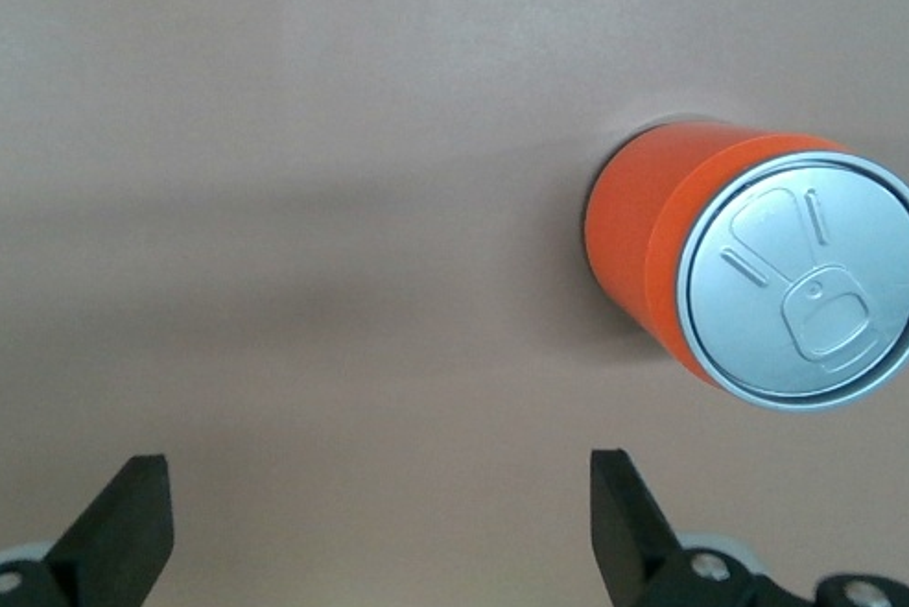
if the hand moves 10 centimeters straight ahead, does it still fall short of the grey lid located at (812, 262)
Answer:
yes
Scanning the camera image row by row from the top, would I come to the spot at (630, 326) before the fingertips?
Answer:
yes
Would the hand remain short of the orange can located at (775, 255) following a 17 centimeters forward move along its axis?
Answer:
yes
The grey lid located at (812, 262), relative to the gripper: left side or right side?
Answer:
right
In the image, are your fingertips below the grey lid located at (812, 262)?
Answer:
yes
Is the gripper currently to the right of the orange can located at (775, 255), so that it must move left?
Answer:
no
